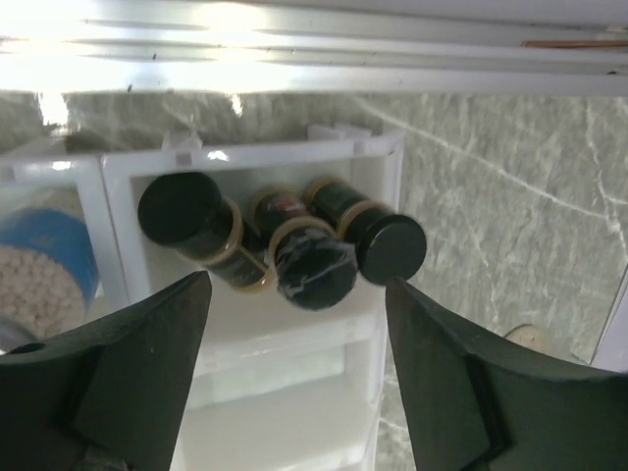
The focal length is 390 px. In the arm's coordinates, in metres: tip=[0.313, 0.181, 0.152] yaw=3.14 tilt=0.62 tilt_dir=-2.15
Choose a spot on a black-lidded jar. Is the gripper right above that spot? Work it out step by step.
Black-lidded jar: pixel (389, 239)
Where the gripper would land: (237, 199)
Error right in the picture: about 0.059 m
Error up in the picture: about 0.000 m
Picture right, in the arm's axes = (cos(yaw), sin(yaw)) = (cos(3.14), sin(3.14)) = (-1.000, 0.002)
Picture up, in the arm's axes = (-sin(yaw), cos(yaw)) = (-0.002, -1.000)
Move = error right * picture right + error up * picture up = 0.059 * (-1.000, 0.002) + 0.000 * (-0.002, -1.000) = (-0.059, 0.000) m
Goal = tip + move = (0.313, 0.181) + (-0.059, 0.000) = (0.254, 0.181) m
Distance to move = sqrt((-0.059)^2 + 0.000^2) = 0.059 m
Lined up (within 0.02 m)? 0.059 >= 0.02, so no
